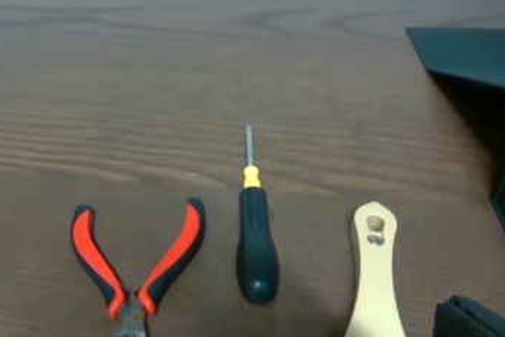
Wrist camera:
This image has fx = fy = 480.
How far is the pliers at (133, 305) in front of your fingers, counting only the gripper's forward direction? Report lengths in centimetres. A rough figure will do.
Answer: roughly 12 cm
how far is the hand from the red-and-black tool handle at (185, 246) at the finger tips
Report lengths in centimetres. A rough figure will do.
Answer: roughly 19 cm
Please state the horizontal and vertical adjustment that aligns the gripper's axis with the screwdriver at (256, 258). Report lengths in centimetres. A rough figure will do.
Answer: 3 cm right / 10 cm down
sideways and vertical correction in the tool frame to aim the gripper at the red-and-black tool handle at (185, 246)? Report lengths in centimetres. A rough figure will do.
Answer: 1 cm left / 10 cm down
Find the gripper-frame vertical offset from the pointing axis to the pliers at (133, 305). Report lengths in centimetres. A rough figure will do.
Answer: 11 cm down
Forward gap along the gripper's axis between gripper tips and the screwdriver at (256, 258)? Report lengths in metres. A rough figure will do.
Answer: roughly 0.14 m
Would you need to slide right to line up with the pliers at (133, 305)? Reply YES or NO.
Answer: NO
